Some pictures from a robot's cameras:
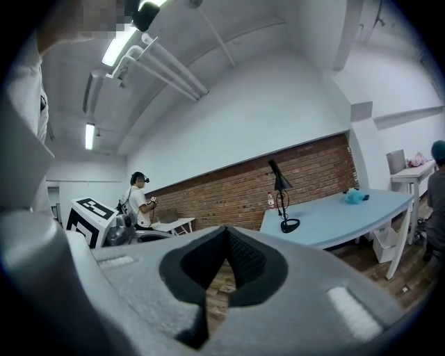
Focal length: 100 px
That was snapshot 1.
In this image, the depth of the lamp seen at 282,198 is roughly 0.64 metres.
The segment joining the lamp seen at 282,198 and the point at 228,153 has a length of 0.89 metres.
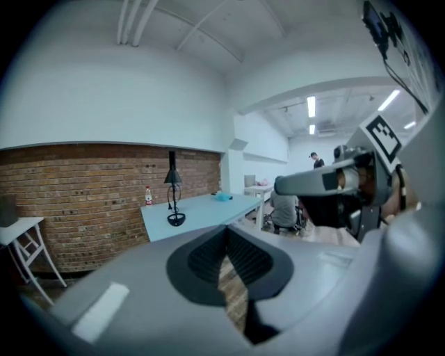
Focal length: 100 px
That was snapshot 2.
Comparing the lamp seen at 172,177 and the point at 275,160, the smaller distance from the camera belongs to the lamp seen at 172,177.
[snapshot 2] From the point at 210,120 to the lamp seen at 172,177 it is 1.21 metres.
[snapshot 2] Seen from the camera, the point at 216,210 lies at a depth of 0.94 metres.
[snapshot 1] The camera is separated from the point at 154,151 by 2.11 metres.
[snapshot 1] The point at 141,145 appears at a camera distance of 2.47 metres.
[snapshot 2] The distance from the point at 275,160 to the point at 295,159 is 2.17 metres.
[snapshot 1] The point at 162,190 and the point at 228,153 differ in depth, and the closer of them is the point at 228,153.
